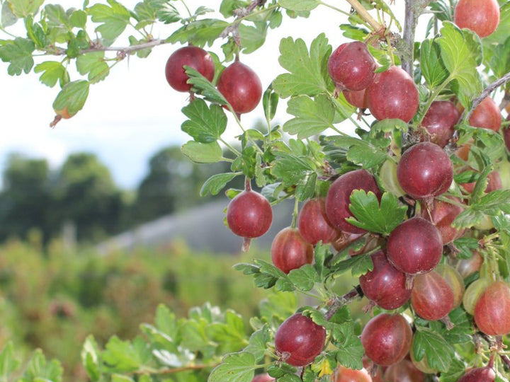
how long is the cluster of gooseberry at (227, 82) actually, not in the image Around 4.2cm.
